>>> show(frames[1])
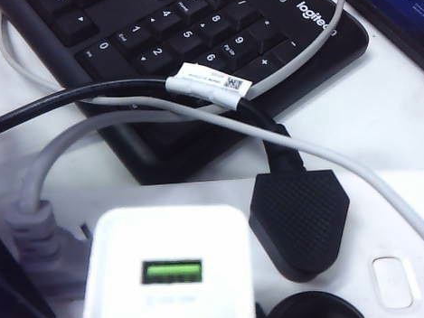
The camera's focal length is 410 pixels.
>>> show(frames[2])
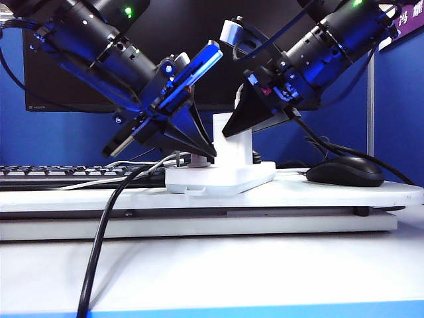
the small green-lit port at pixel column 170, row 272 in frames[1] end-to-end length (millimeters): 12
